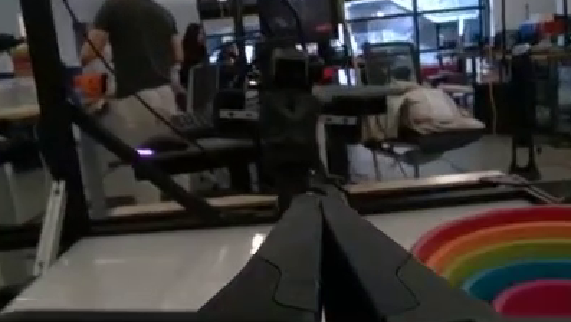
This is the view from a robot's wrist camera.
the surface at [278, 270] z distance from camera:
0.069 meters
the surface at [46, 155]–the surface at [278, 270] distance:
0.703 meters
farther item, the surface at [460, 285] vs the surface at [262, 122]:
the surface at [262, 122]
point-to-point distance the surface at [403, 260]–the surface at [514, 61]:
3.766 meters
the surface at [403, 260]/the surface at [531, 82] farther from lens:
the surface at [531, 82]
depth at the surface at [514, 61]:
3.384 meters
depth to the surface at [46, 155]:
0.677 meters
